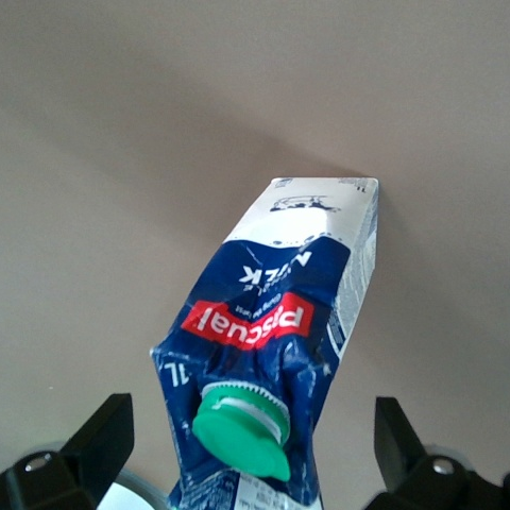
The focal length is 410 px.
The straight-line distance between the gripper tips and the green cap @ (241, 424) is 45mm.
